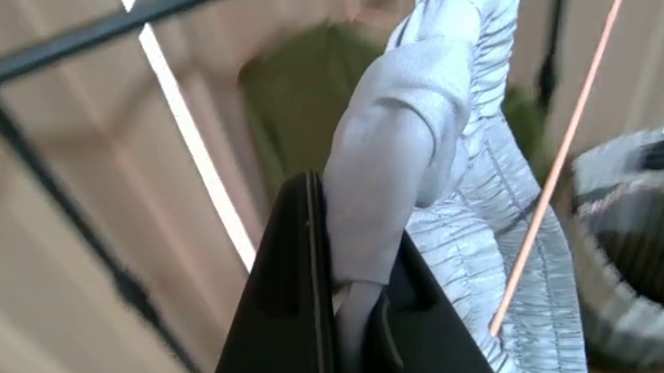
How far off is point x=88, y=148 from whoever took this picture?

60.4 cm

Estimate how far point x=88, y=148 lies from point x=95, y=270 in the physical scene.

25.9 cm

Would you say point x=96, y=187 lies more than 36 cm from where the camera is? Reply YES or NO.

YES

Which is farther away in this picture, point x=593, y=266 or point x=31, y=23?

Point x=593, y=266

